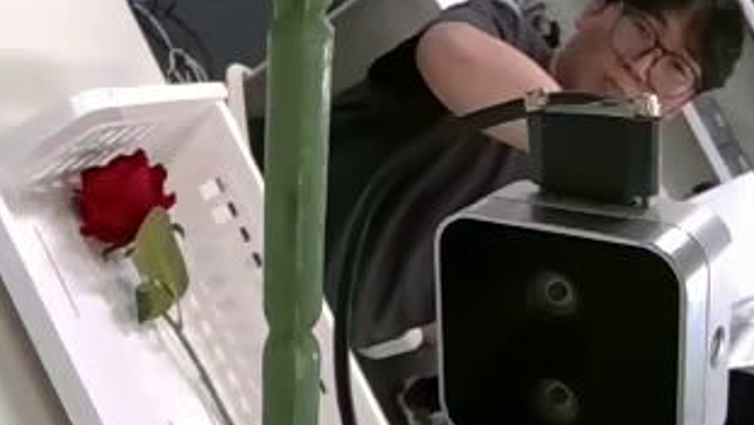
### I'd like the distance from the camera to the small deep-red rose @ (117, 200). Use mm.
It's about 725 mm away.

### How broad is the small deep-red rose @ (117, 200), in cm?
That'd be about 6.9 cm.

